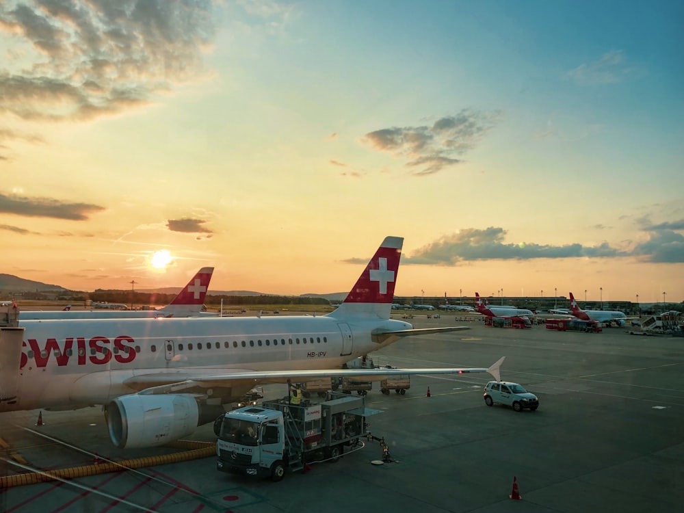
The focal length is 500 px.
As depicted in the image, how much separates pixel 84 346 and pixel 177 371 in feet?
13.8

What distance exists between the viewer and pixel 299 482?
17281 mm

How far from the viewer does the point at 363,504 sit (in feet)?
50.2

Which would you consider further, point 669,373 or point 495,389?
point 669,373

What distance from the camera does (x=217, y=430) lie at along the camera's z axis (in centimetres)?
2006

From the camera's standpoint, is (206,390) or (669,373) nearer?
(206,390)

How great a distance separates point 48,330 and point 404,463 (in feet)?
52.9

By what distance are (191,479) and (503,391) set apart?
19.3m

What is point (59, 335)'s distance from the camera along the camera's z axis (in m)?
21.8

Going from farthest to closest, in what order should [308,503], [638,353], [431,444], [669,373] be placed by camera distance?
[638,353] → [669,373] → [431,444] → [308,503]

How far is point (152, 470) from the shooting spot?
18.5 metres

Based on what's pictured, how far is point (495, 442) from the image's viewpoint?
2242 cm

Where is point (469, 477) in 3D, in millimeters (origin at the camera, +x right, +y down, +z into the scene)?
(4548, 7864, 17859)

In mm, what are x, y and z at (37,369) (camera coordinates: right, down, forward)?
(-12593, 4689, 20750)

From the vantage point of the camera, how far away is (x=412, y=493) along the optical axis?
16.3 metres

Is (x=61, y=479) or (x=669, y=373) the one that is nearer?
(x=61, y=479)

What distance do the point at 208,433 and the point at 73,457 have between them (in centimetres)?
592

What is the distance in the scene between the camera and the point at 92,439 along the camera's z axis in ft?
73.7

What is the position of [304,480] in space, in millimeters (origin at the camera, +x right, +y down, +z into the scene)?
(-1328, 7839, 17531)

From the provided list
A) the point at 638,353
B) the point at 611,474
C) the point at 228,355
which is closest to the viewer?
the point at 611,474

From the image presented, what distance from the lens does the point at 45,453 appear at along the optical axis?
20266 mm

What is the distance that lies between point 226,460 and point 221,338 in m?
9.27

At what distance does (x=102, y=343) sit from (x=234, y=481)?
9.47 m
